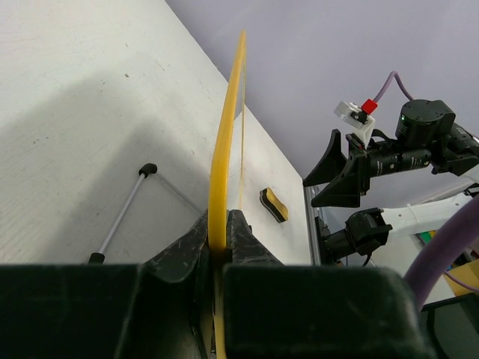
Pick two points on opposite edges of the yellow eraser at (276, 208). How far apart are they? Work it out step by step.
True size ≈ 7.5 cm
Edges: (261, 190), (286, 220)
Size in the image = √((286 − 261)² + (220 − 190)²) = 39 px
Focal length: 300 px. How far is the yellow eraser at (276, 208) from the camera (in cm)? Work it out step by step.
Depth = focal length × true size / size in the image = 300 × 7.5 / 39 = 57.7 cm
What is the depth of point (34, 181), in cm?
22.2
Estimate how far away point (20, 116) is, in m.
0.239
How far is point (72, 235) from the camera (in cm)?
22.6
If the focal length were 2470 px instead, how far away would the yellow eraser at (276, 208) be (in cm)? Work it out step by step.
Depth = focal length × true size / size in the image = 2470 × 7.5 / 39 = 475.0 cm
